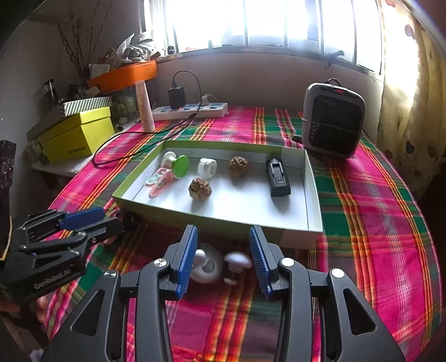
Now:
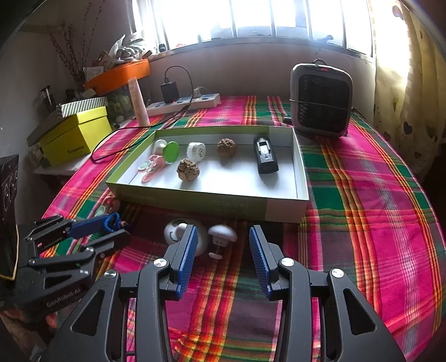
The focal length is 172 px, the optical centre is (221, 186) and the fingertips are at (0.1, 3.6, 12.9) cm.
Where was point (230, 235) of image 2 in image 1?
[245, 262]
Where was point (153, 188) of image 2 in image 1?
[165, 209]
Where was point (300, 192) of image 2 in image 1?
[312, 220]
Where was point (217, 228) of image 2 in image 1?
[233, 255]
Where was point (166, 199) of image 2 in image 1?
[177, 219]
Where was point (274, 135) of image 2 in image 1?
[286, 156]
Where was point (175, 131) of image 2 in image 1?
[184, 143]
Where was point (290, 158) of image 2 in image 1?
[301, 180]
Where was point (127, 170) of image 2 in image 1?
[134, 183]
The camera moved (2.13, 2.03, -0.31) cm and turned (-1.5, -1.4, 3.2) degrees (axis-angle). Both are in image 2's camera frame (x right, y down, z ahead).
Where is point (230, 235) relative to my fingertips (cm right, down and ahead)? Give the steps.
Same point in image 1: (245, 262)
Lens distortion: too large to triangulate
Depth ≈ 14.0 cm
Right of the camera = (x − centre x) × depth ÷ focal length = (230 − 221) × 14.0 ÷ 172 = 0.7 cm
Down from the camera = (y − centre y) × depth ÷ focal length = (235 − 186) × 14.0 ÷ 172 = 4.0 cm
Offset = (right, down, depth) − fingertips = (0.7, 4.0, 14.0) − (0.1, 3.6, 12.9) = (0.6, 0.4, 1.1) cm
Between the fingers? maybe
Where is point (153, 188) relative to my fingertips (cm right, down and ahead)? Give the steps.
Same point in image 1: (165, 209)
Lens distortion: too large to triangulate
Depth ≈ 17.1 cm
Right of the camera ≈ -7.1 cm
Down from the camera ≈ 0.2 cm
Offset = (right, down, depth) − fingertips = (-7.1, 0.2, 17.1) − (0.1, 3.6, 12.9) = (-7.2, -3.4, 4.2) cm
Between the fingers? no
